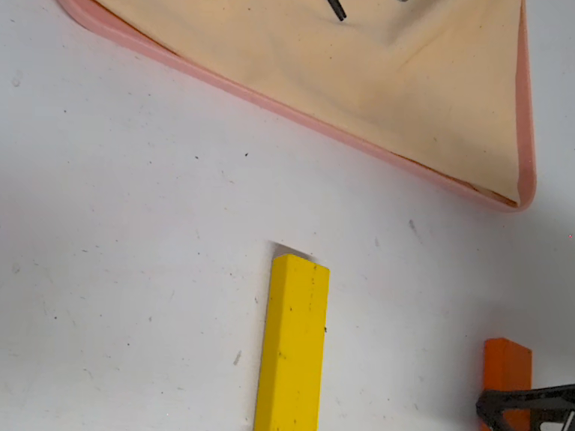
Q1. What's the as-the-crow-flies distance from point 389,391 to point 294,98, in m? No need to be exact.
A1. 0.17 metres or so.

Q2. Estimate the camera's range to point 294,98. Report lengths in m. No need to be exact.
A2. 0.31 metres from the camera.

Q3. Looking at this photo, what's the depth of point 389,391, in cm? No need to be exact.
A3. Around 31 centimetres.

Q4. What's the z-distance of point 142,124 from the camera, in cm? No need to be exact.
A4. 26 centimetres.

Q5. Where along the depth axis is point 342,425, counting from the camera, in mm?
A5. Roughly 285 millimetres.

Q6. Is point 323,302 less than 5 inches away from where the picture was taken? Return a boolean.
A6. false

